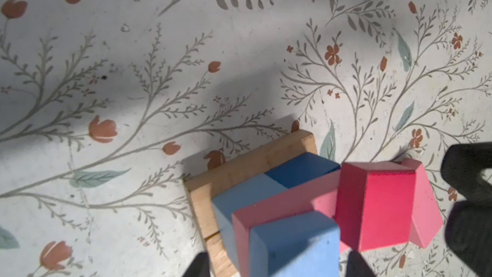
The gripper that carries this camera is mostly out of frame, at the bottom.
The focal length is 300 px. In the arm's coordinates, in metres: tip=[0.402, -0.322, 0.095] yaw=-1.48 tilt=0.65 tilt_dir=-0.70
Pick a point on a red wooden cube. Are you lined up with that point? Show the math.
Red wooden cube: at (377, 185)
Going straight down, the gripper lands at: (263, 260)
Offset right in the image ≈ 0.047 m
Offset up in the image ≈ 0.018 m
Image right, in the arm's axes = (cos(yaw), sin(yaw)) = (cos(-1.48), sin(-1.48)) = (0.091, -0.996)
Image up, in the arm's axes = (-sin(yaw), cos(yaw)) = (0.996, 0.091)
Move = offset right · image right + offset up · image up = 0.047 · (0.091, -0.996) + 0.018 · (0.996, 0.091) = (0.022, -0.045) m
Goal = tip + move = (0.402, -0.322) + (0.022, -0.045) = (0.424, -0.367) m
Distance to move = √(0.022² + (-0.045)²) = 0.050 m
Lined up (within 0.02 m)? 0.050 ≥ 0.02, so no
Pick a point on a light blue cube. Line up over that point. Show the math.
Light blue cube: at (292, 245)
Going straight down, the gripper lands at: (263, 260)
Offset right in the image ≈ 0.009 m
Offset up in the image ≈ 0.004 m
Image right, in the arm's axes = (cos(yaw), sin(yaw)) = (cos(-1.48), sin(-1.48)) = (0.091, -0.996)
Image up, in the arm's axes = (-sin(yaw), cos(yaw)) = (0.996, 0.091)
Move = offset right · image right + offset up · image up = 0.009 · (0.091, -0.996) + 0.004 · (0.996, 0.091) = (0.005, -0.009) m
Goal = tip + move = (0.402, -0.322) + (0.005, -0.009) = (0.407, -0.331) m
Distance to move = √(0.005² + (-0.009)²) = 0.010 m
Already lined up (within 0.02 m)? 0.010 < 0.02, so yes
